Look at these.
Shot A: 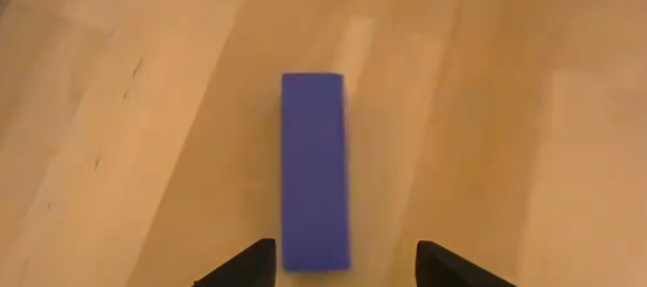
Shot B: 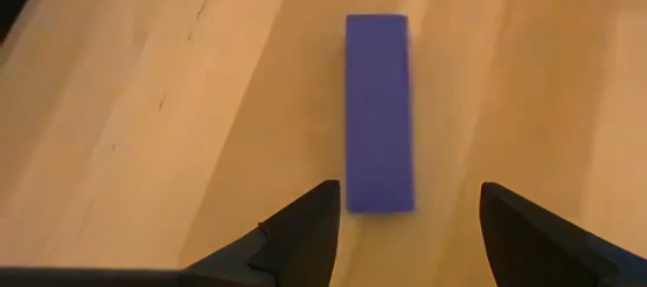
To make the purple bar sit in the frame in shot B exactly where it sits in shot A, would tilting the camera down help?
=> no
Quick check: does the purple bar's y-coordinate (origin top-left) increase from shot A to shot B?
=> no
